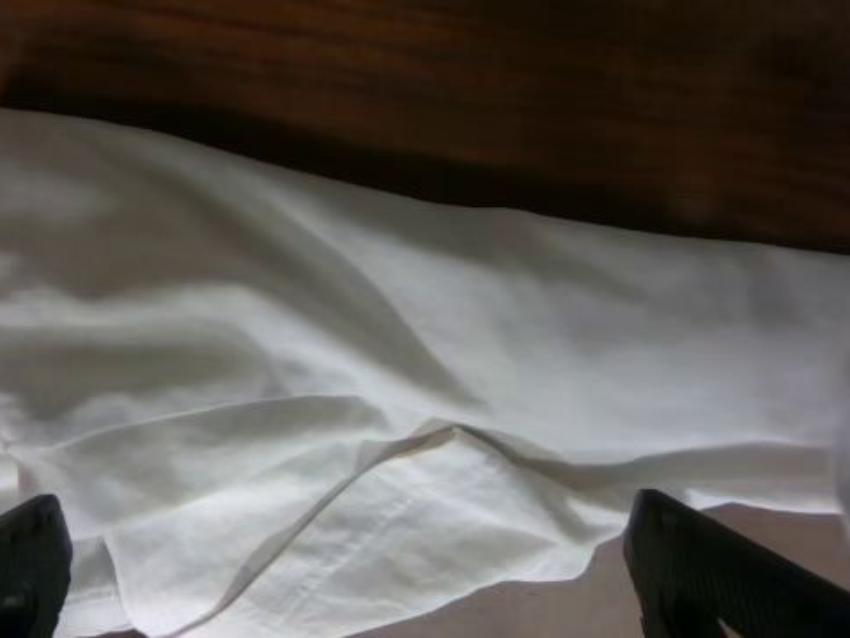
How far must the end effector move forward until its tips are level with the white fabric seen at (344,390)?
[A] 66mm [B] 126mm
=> [A] 66mm
